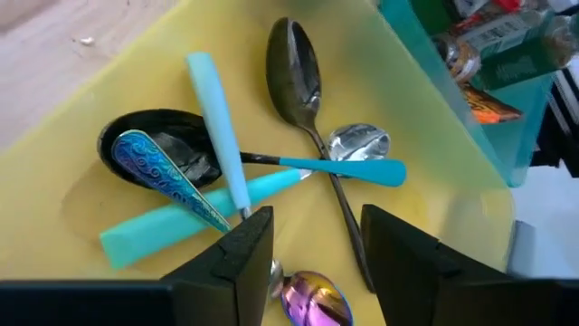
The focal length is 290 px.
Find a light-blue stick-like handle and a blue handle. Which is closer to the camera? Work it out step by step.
Light-blue stick-like handle: at (204, 73), depth ≈ 15.3 cm
Blue handle: at (139, 155), depth ≈ 13.2 cm
Comparison: 13.2 < 15.3
Answer: blue handle
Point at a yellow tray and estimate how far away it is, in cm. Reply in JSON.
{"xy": [65, 199], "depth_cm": 13.4}
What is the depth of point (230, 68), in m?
0.18
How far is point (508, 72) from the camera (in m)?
0.32
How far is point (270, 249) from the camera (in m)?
0.09
